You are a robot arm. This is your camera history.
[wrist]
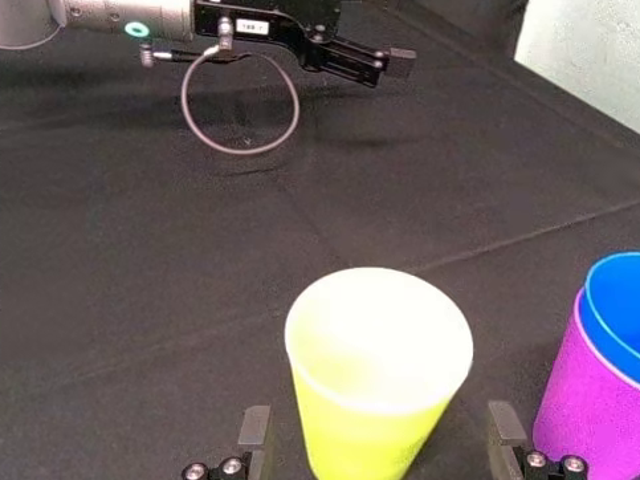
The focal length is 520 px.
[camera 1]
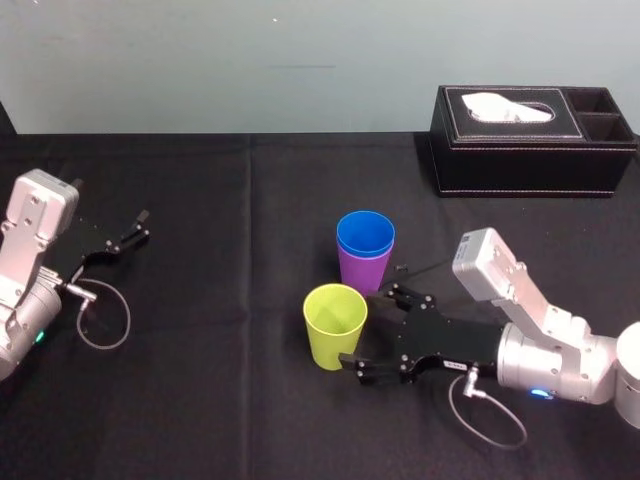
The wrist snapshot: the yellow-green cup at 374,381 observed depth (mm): 207
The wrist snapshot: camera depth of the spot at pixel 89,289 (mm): 296
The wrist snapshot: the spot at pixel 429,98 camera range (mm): 516
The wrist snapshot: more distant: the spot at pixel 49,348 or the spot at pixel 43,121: spot at pixel 43,121
